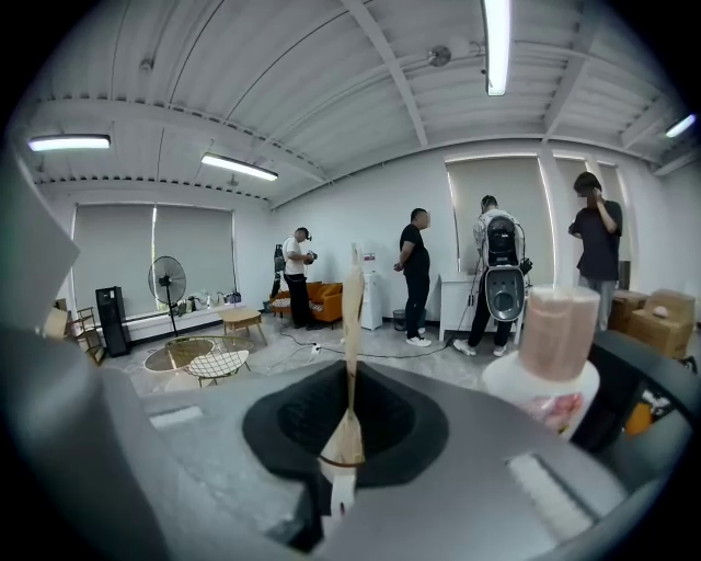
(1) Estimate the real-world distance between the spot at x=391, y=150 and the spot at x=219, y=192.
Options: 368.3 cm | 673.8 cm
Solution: 368.3 cm
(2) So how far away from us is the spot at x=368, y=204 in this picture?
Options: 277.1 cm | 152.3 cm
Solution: 277.1 cm
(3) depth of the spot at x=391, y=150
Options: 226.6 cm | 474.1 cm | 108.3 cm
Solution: 226.6 cm
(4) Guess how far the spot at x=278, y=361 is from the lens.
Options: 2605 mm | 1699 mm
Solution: 1699 mm
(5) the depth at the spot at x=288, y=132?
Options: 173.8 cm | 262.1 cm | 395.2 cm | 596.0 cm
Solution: 173.8 cm
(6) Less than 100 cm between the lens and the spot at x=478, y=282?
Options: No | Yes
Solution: No
